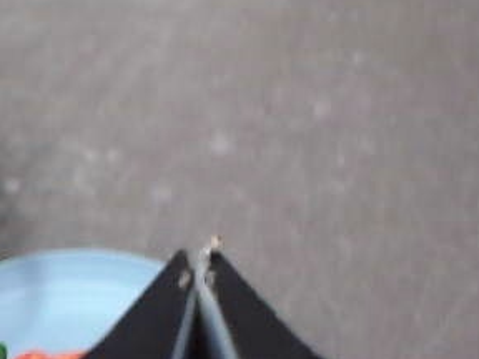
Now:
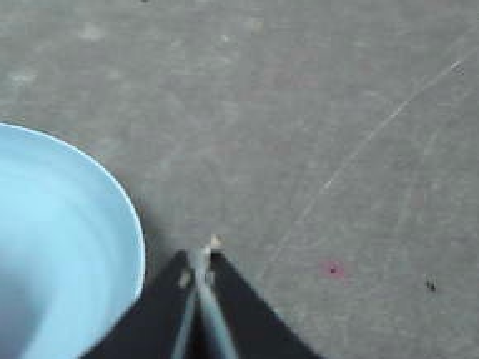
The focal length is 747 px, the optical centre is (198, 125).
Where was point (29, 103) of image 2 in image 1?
[168, 223]
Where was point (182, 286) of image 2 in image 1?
on the gripper
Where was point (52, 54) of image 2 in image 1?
[186, 167]
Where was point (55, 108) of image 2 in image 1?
[191, 230]
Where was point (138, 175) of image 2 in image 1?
hidden
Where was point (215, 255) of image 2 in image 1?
on the gripper
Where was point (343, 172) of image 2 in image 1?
[446, 327]
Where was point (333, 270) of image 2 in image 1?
out of view
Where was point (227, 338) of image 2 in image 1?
on the gripper
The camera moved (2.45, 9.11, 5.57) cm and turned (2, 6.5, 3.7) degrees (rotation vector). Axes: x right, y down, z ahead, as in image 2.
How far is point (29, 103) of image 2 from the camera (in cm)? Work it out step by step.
In image 1: (168, 223)
Lens distortion: small
Without the rotation = (168, 223) rotated by (-2, -6.5, -3.7) degrees = (89, 255)
Parallax in y = 255 - 103 = 152 px
Pixels from centre = 255 - 125 = 130 px
Depth = (focal length * move down - pixels from centre * move ahead) / parallax = (747 * 9.11 - 130 * 5.57) / 152 = (6805.17 - 724.1) / 152 = 6081.07 / 152 = 40.0 cm
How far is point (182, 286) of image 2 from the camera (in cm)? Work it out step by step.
In image 1: it moves with the camera, so can't triangulate
Estimated depth: about 11.1 cm
